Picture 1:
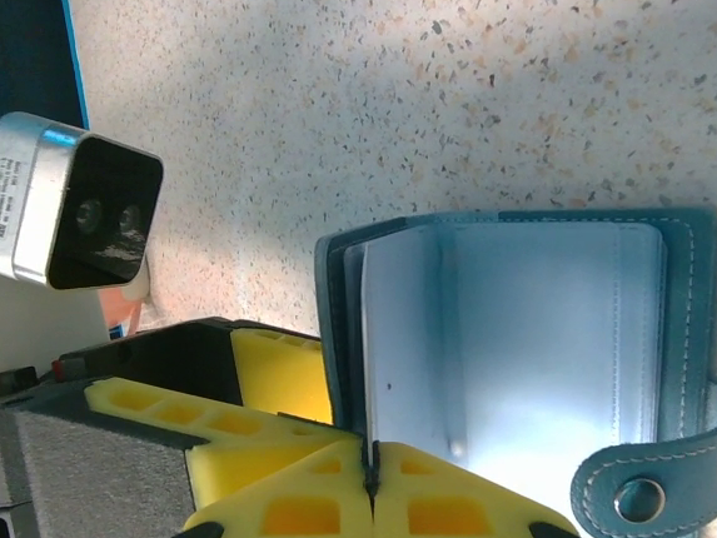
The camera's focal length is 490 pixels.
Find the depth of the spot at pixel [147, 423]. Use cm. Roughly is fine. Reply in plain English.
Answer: I'd estimate 9 cm.
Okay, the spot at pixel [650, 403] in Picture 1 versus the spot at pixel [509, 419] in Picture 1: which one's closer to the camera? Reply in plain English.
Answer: The spot at pixel [650, 403] in Picture 1 is nearer.
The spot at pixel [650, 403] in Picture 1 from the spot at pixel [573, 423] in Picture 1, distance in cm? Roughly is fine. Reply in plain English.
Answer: 2 cm or so.
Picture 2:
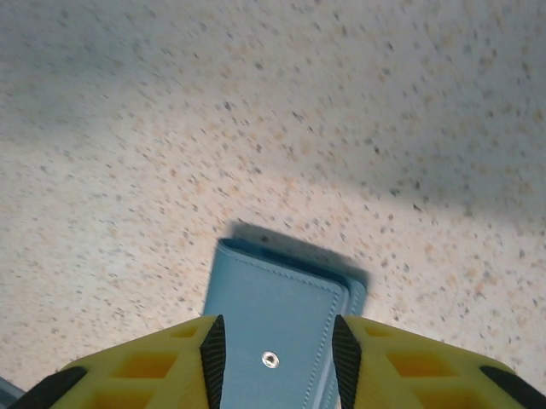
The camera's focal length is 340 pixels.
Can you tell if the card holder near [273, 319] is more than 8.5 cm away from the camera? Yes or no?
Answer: yes
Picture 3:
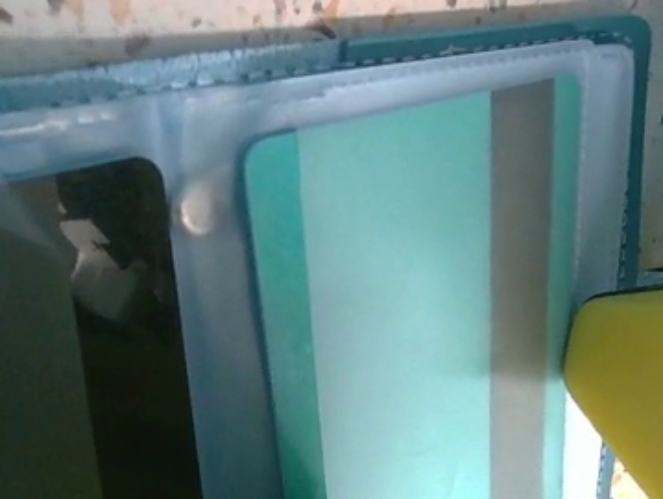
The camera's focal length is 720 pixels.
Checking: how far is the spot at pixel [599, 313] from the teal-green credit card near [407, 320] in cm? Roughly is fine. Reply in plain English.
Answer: 3 cm
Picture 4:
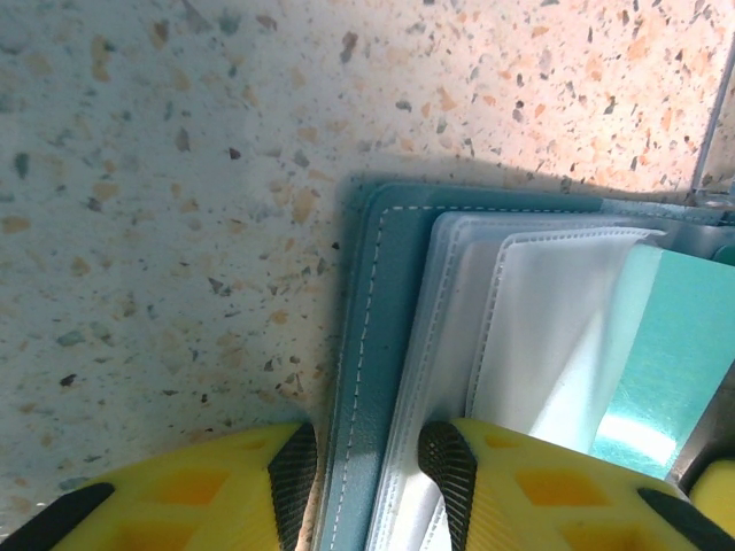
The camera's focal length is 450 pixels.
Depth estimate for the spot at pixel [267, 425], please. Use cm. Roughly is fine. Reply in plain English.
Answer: Roughly 9 cm from the viewpoint.
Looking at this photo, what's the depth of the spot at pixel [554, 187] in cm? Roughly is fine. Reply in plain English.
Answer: Its depth is about 9 cm.
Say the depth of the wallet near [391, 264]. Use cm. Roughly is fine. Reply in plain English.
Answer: Estimated at 8 cm.
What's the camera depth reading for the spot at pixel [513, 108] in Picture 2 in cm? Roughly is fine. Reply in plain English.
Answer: 13 cm.
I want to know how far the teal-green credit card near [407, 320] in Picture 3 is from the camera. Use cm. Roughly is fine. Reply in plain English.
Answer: About 10 cm.
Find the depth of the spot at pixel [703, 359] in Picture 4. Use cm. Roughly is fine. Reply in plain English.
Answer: About 10 cm.
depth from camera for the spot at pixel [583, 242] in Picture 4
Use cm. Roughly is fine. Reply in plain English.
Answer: Its depth is about 9 cm.
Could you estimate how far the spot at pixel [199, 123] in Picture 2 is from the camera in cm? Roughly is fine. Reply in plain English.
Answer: 19 cm.
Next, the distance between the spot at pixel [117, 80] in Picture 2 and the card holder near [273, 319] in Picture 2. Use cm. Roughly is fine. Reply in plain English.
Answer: Roughly 17 cm.
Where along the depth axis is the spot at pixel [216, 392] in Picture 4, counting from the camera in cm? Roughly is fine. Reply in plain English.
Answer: 8 cm from the camera.
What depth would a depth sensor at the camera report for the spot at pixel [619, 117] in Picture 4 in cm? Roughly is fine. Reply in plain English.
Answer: Roughly 9 cm.
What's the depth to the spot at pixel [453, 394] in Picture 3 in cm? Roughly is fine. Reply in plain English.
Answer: Approximately 10 cm.
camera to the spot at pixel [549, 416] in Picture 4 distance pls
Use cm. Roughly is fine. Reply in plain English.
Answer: 11 cm or so.
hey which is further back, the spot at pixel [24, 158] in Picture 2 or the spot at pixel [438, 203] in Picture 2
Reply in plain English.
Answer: The spot at pixel [24, 158] in Picture 2 lies farther out.
